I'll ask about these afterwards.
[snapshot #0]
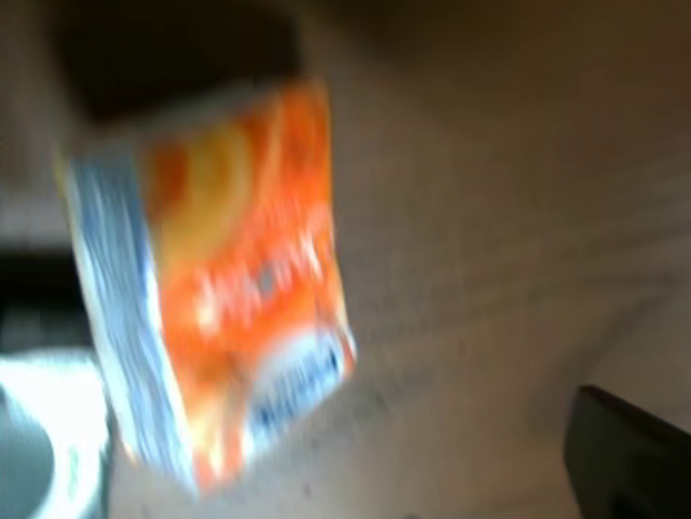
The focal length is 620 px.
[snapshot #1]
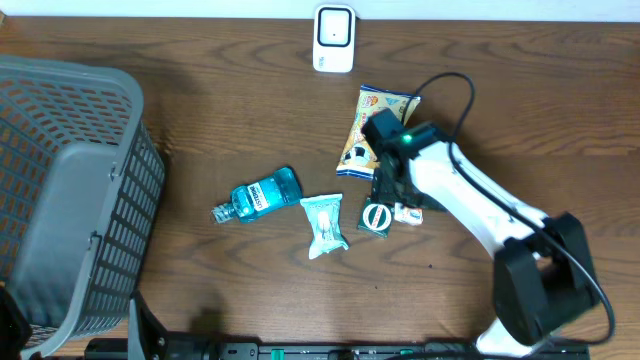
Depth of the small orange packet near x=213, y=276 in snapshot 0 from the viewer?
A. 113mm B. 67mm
A

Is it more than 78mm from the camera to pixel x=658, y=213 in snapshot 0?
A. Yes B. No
A

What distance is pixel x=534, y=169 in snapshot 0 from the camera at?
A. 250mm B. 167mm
B

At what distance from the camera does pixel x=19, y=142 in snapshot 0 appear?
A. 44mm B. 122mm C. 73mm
B

